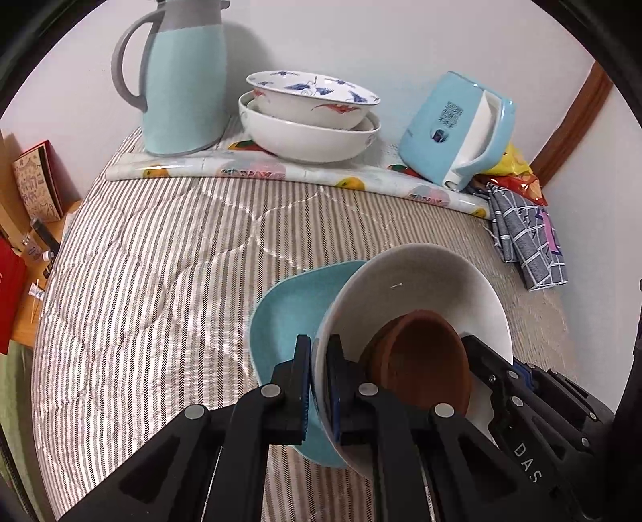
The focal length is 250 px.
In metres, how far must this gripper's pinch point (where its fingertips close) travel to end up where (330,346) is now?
0.029

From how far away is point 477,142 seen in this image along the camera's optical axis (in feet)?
0.874

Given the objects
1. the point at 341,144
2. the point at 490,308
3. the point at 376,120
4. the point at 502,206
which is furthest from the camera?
the point at 502,206

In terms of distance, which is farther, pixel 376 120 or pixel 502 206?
pixel 502 206

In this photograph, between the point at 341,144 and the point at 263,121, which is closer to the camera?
the point at 263,121

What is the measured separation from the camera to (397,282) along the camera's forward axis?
13.5 cm

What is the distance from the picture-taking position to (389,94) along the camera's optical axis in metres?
0.346

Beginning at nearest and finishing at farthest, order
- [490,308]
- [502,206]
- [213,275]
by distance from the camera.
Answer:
1. [490,308]
2. [213,275]
3. [502,206]

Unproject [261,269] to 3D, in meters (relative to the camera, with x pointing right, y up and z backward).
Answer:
(-0.052, 0.009, -0.223)

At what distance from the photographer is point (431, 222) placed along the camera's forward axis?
0.317 meters

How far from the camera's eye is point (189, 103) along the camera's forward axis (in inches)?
8.49

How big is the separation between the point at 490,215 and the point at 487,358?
1.158 feet

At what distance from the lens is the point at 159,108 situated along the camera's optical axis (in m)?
0.201

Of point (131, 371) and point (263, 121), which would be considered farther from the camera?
point (263, 121)

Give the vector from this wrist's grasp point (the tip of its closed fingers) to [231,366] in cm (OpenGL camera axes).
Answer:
(-6.7, -3.3, -4.6)

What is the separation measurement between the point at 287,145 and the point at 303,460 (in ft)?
1.003

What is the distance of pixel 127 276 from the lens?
184mm

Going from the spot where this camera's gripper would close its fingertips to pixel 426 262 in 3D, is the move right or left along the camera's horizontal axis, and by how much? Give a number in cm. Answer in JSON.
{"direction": "right", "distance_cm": 6.1}

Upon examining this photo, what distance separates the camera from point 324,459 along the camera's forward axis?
0.411 feet

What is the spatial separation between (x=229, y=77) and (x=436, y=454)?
0.484 meters

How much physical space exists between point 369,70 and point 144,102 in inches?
13.94

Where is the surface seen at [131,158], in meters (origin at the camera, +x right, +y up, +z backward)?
(-0.259, 0.167, -0.239)

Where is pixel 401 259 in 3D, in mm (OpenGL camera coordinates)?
(44, 10, -124)

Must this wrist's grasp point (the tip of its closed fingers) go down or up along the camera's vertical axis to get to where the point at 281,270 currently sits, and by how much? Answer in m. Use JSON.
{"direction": "up", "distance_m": 0.042}

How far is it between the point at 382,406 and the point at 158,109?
1.165 feet

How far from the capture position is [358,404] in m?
0.074

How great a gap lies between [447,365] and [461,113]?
1.162ft
